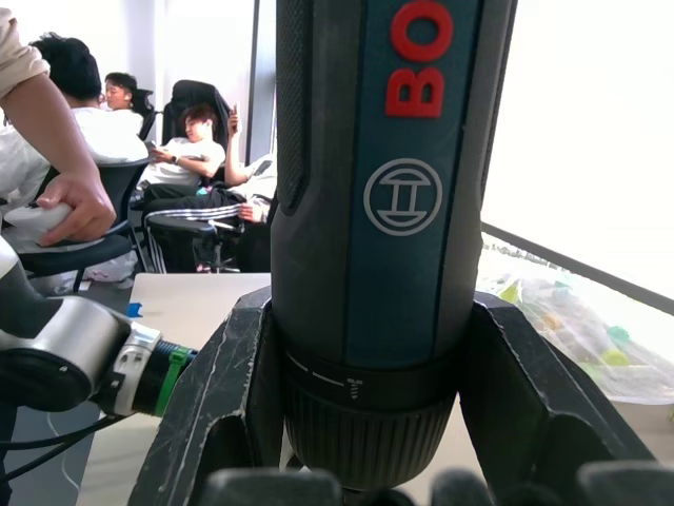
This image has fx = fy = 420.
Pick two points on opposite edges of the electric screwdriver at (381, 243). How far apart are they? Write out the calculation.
Actual size ≈ 3.5 cm
Edge pixels: (271, 241), (480, 246)
Size in pixels = √((480 − 271)² + (246 − 241)²) = 209 px
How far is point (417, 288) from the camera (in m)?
0.066
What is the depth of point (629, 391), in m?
0.472
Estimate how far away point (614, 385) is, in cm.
48.3
